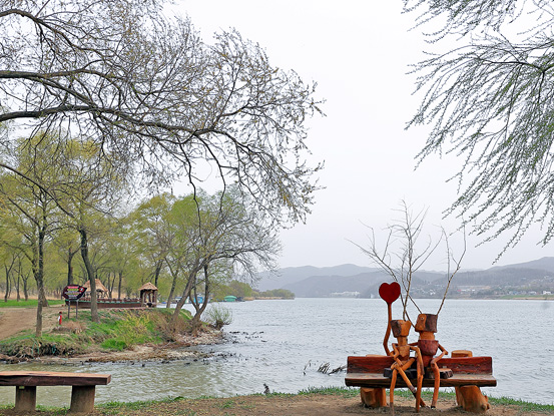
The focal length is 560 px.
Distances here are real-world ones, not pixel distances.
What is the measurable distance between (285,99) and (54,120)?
3344mm

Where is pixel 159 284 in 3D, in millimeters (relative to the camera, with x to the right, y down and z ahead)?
(-11174, 7283, 54362)

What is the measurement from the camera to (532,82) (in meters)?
5.18

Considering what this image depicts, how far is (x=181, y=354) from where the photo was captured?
27886mm

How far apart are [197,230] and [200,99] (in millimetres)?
25438

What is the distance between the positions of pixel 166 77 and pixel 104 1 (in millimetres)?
1575

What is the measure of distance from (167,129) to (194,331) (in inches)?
1215

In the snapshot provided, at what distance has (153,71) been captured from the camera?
7.36 meters

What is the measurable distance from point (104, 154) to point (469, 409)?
6498mm

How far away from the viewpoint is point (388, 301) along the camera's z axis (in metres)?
8.40

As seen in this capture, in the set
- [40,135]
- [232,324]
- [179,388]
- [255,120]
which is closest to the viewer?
[255,120]

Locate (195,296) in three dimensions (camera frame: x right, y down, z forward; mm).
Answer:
(-5535, 6039, 38795)

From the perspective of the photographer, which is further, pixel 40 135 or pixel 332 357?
pixel 332 357

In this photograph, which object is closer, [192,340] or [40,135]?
[40,135]

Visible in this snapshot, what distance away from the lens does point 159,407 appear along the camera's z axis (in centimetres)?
886

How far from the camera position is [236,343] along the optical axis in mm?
36532

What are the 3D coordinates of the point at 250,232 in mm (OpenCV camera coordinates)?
(-1326, 1237, 28997)

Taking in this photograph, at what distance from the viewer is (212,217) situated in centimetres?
3124

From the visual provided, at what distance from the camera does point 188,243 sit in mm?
34827

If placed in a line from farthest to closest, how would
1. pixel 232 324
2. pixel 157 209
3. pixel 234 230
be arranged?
pixel 232 324, pixel 157 209, pixel 234 230

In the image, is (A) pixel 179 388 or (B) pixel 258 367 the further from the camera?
(B) pixel 258 367

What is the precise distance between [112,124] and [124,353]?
21098mm

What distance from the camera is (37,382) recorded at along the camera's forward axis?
27.5 ft
